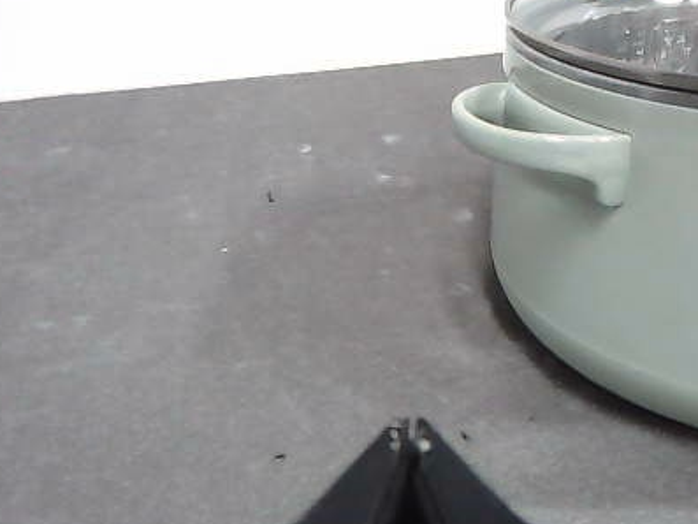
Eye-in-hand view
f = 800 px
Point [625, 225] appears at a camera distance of 258 mm.
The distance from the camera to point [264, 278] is 426 mm.
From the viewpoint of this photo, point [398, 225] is 466 mm away.
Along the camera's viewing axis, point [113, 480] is 304 mm out.
